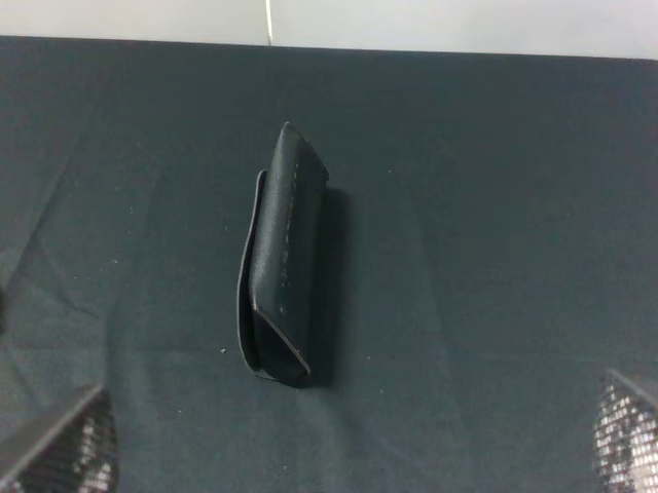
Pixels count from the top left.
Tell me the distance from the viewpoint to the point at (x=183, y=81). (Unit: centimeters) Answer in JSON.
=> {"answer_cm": 61.9}
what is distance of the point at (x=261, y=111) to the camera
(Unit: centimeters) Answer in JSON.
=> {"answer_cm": 59.2}
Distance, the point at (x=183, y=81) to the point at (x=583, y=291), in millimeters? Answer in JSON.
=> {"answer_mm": 414}
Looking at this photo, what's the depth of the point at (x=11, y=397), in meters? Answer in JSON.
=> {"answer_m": 0.395}
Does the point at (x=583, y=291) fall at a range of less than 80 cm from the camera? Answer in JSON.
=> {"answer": true}
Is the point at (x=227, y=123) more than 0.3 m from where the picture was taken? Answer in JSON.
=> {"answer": true}
